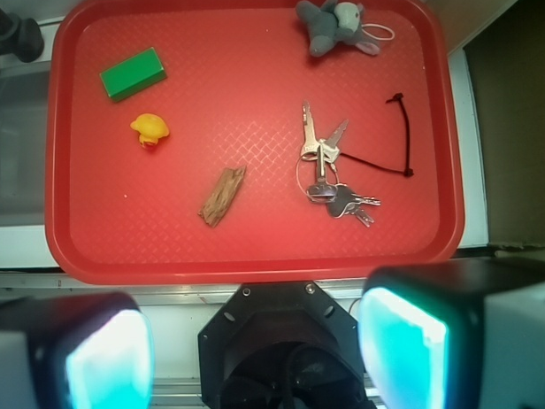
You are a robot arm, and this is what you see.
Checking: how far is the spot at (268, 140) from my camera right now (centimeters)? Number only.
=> 29.2
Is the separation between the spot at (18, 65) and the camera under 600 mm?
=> Yes
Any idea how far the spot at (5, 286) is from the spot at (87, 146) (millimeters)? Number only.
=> 172
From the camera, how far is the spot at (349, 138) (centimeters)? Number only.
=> 29.9
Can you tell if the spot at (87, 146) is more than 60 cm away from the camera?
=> No
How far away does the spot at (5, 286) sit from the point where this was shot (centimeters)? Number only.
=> 27.0
